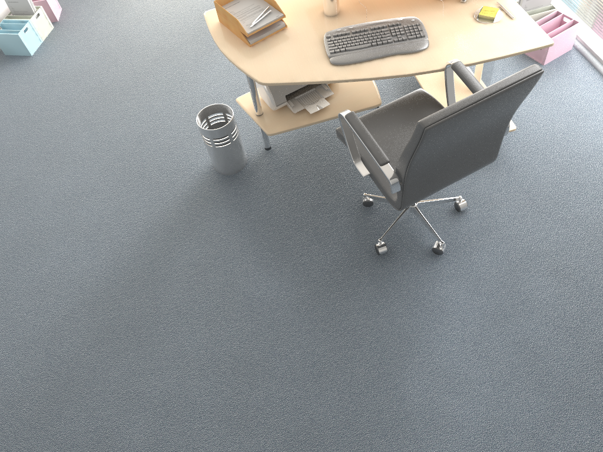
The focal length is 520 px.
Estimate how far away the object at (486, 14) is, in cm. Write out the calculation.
Edges: (474, 13), (502, 17)
True span ≈ 13.2 cm
Span in the image = √((502 - 474)² + (17 - 13)²) = 28 px
Distance = focal length × true span / span in the image = 520 × 13.2 / 28 = 245.1 cm
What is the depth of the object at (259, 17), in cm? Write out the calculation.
Edges: (250, 27), (269, 8)
True span ≈ 13.3 cm
Span in the image = √((269 - 250)² + (27 - 8)²) = 27 px
Distance = focal length × true span / span in the image = 520 × 13.3 / 27 = 256.1 cm
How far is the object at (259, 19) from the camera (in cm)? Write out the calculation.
Edges: (250, 26), (270, 9)
True span ≈ 12.8 cm
Span in the image = √((270 - 250)² + (26 - 9)²) = 26 px
Distance = focal length × true span / span in the image = 520 × 12.8 / 26 = 256.0 cm
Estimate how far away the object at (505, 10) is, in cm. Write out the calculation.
Edges: (497, 2), (514, 19)
True span ≈ 11.3 cm
Span in the image = √((514 - 497)² + (19 - 2)²) = 24 px
Distance = focal length × true span / span in the image = 520 × 11.3 / 24 = 244.8 cm
